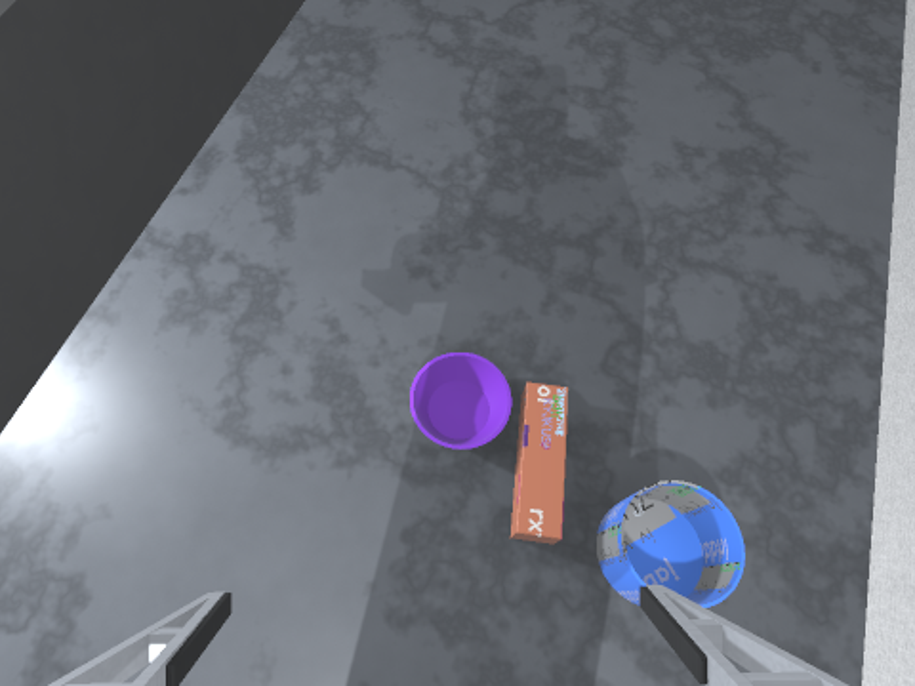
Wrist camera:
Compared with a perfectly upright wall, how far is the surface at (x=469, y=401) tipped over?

90 degrees

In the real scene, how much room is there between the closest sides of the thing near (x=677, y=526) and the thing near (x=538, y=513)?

1.3 inches

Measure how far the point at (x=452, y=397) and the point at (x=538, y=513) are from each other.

4.7 inches

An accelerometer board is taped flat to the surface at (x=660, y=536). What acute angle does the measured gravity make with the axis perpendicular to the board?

0 degrees

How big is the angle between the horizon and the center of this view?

65 degrees

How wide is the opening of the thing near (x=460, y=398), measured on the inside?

3.0 inches

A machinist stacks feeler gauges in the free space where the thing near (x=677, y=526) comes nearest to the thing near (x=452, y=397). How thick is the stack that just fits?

4.0 inches

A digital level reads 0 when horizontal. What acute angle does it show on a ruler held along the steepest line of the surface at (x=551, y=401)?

0 degrees

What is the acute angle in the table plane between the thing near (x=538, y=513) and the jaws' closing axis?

81 degrees

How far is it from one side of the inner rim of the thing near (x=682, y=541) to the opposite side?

3.1 inches

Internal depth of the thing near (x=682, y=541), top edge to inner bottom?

2.4 inches

